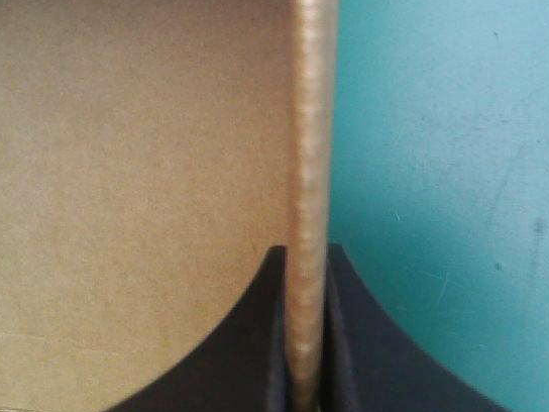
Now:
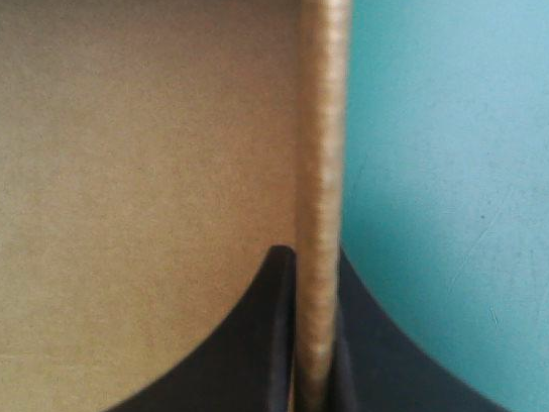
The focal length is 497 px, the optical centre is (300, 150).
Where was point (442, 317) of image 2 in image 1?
[354, 223]
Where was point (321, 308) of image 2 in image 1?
moved
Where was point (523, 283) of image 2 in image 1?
[408, 190]
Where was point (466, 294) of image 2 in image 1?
[370, 204]
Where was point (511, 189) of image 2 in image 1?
[398, 123]
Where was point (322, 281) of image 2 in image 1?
moved
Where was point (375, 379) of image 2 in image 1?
on the gripper
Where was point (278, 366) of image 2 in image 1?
on the gripper
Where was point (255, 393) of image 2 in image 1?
on the gripper
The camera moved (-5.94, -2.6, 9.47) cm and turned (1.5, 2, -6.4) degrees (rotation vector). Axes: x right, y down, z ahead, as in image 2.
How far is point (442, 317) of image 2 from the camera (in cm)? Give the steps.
Match in image 1: (354, 223)
Lens distortion: small
With the camera's turn undone = (354, 223) rotated by (-1.5, -2, 6.4) degrees = (328, 241)
Shift in x = 328 - 442 = -114 px
Pixels from centre = 328 - 300 = 28 px
Depth = (focal length * move right - pixels from centre * move ahead) / shift = (497 * (-5.94) - 28 * 9.47) / (-114) = (-2952.18 - 265.16) / (-114) = -3217.34 / (-114) = 28.2 cm
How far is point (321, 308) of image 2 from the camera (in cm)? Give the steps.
Match in image 1: it moved, so can't triangulate
Estimated depth ≈ 8.2 cm
